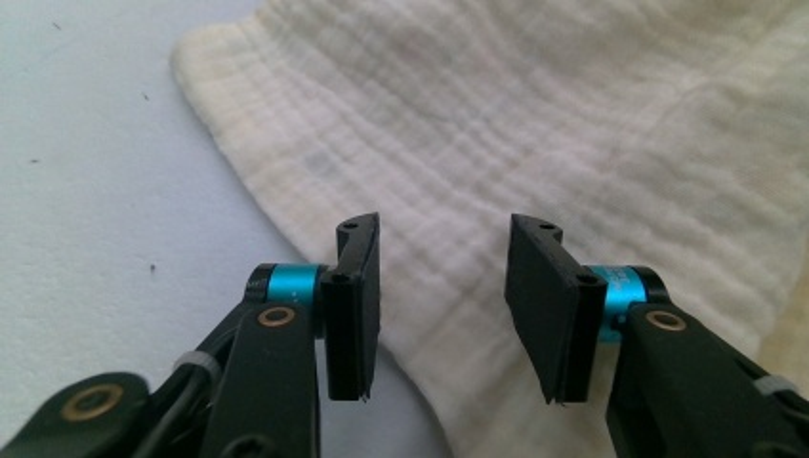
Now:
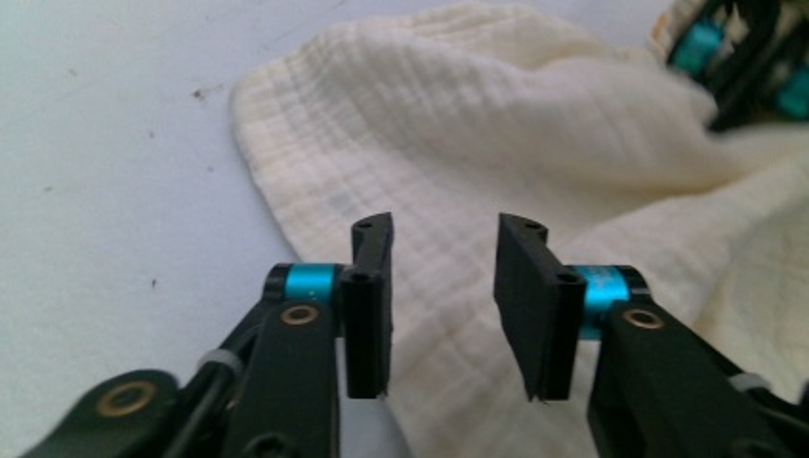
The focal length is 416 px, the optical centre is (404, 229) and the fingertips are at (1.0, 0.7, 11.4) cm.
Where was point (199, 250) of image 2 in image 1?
[201, 231]
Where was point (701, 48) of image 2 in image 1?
out of view
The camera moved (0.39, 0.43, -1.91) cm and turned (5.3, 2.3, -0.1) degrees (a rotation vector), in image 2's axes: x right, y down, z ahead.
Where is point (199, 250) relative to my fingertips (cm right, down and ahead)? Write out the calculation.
Same point in image 1: (201, 231)
Lens distortion: small
Corrected for the turn = (201, 231) rotated by (-5.3, -2.3, 0.1) degrees = (179, 270)
Disparity in x = 179 − 199 = -20 px
Pixels from centre = 179 − 404 = -225 px
Depth = (focal length × move right − pixels from centre × move ahead) / disparity = (416 × 0.39 − (-225) × (-1.91)) / (-20) = (162.24 − 429.75) / (-20) = -267.51 / (-20) = 13.4 cm
Right of the camera = (x − centre x) × depth / focal length = (199 − 404) × 13.4 / 416 = -6.6 cm
Down from the camera = (y − centre y) × depth / focal length = (250 − 229) × 13.4 / 416 = 0.7 cm
From the fingertips = (right, down, depth) − fingertips = (-6.6, 0.7, 13.4) − (1.0, 0.7, 11.4) = (-7.6, 0.0, 2.0) cm
Between the fingers? no
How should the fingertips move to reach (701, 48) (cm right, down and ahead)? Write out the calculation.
Same point in image 1: out of view, so can't triangulate
Depth ≈ 12.1 cm
Right of the camera = (x − centre x) × depth / focal length = (701 − 404) × 12.1 / 416 = 8.6 cm
Down from the camera = (y − centre y) × depth / focal length = (48 − 229) × 12.1 / 416 = -5.3 cm
From the fingertips = (right, down, depth) − fingertips = (8.6, -5.3, 12.1) − (1.0, 0.7, 11.4) = (7.6, -6.0, 0.7) cm
Between the fingers? no
